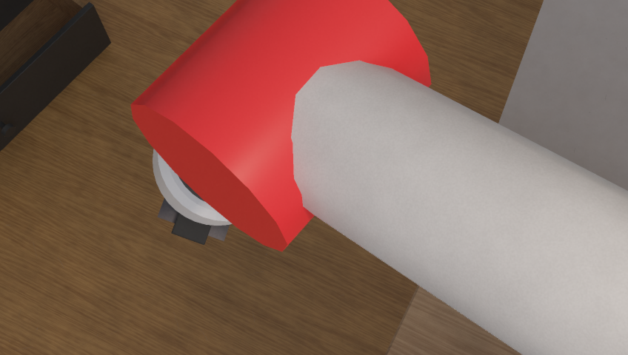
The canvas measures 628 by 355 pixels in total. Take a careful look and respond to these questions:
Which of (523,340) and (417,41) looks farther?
(417,41)

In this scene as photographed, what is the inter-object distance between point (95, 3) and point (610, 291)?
1748 millimetres

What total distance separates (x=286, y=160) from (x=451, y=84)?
1.485 metres

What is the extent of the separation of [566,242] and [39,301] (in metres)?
1.493

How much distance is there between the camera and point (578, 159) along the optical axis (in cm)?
120.7

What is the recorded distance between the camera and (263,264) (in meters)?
1.639

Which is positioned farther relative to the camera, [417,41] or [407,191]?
[417,41]

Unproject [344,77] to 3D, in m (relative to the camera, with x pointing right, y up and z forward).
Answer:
(0.011, 0.036, 0.321)

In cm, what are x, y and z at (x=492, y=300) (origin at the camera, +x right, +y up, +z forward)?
(5.6, -3.9, 27.8)

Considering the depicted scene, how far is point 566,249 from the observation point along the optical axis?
263 mm

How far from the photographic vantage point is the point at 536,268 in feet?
0.876

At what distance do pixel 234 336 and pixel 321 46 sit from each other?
1314mm

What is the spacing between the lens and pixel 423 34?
181.3 cm

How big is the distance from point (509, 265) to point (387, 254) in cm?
5.0

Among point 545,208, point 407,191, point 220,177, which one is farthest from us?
point 220,177

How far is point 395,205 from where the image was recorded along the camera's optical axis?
29.5cm

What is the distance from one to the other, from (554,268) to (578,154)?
97.6cm

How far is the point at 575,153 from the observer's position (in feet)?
3.931

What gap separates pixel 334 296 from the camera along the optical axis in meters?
1.611

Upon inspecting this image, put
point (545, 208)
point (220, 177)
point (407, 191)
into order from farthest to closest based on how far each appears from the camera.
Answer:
1. point (220, 177)
2. point (407, 191)
3. point (545, 208)

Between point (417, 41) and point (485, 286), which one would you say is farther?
point (417, 41)

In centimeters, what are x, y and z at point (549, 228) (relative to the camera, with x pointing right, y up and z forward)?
(7.1, -1.5, 26.8)

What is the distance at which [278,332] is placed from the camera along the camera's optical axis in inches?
62.58
